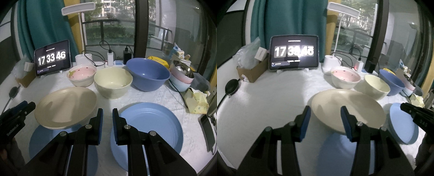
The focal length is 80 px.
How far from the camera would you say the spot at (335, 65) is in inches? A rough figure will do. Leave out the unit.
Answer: 16
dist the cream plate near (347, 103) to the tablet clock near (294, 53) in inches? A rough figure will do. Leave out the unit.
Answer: 12
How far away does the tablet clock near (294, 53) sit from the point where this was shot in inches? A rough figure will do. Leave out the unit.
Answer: 14
